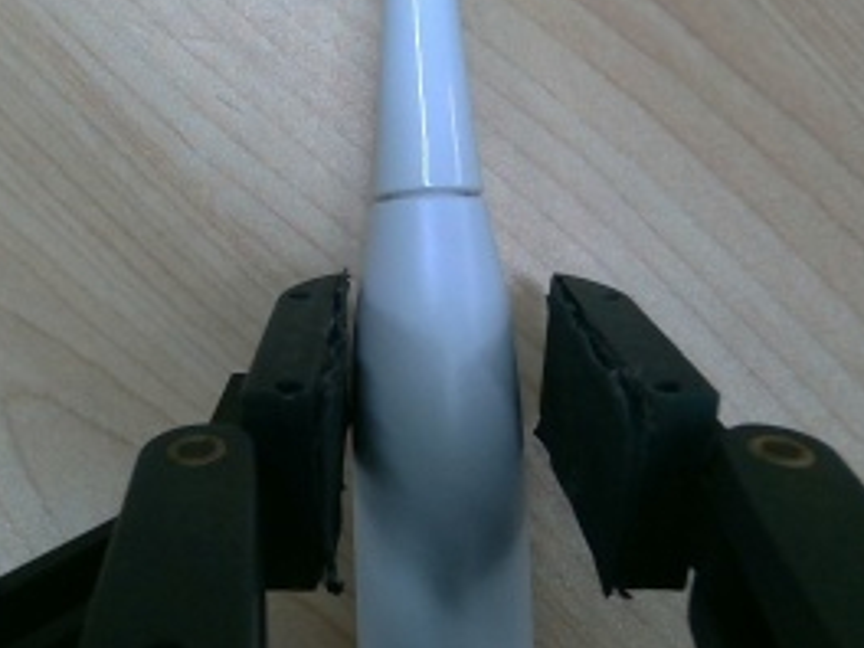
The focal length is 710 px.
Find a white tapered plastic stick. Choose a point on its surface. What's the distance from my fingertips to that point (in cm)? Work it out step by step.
Where the fingertips would meet: pixel (444, 329), depth ≈ 11.2 cm
White tapered plastic stick: pixel (427, 106), depth ≈ 8.6 cm
Ahead = object depth - fingertip depth = 8.6 - 11.2 = -2.6 cm
Right of the fingertips ≈ -0.4 cm
Down from the fingertips ≈ -2.8 cm
Straight-line distance = sqrt(ahead^2 + right^2 + down^2) = sqrt((-2.6)^2 + (-0.4)^2 + (-2.8)^2) = 3.8 cm
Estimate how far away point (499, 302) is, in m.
0.087
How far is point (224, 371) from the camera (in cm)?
11.3
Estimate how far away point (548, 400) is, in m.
0.091
